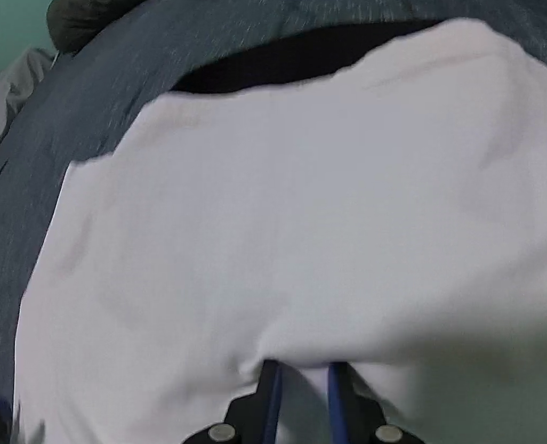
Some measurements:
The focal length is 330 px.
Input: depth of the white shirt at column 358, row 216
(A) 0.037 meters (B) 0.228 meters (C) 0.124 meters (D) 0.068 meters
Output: C
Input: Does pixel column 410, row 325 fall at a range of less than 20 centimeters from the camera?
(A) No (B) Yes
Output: B
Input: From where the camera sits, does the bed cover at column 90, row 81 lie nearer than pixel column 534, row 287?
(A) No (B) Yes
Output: A
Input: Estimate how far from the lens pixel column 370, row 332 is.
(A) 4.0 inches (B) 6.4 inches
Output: A
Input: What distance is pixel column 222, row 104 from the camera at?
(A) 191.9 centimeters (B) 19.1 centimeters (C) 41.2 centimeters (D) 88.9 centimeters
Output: B
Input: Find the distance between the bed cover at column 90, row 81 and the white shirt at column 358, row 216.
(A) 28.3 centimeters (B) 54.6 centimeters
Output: B
